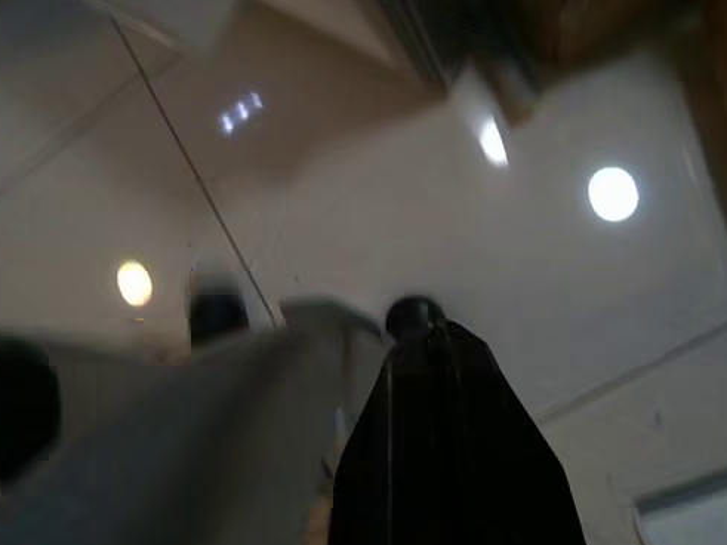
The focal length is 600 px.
1. Has point [560, 166] got more than 290 millimeters of space between it and the camera? Write 1 for yes and 0 for no.
1
2. i need the depth for point [407, 363]
89 millimeters
3. Looking at this photo, what's the depth of point [542, 182]?
572 millimeters
4. Where along the depth axis is point [259, 240], counting from the camera?
643 millimeters
5. How far apart, point to point, are point [542, 182] and point [560, 166]?
23 millimeters
6. Depth of point [603, 391] from the viewer?
576 millimeters
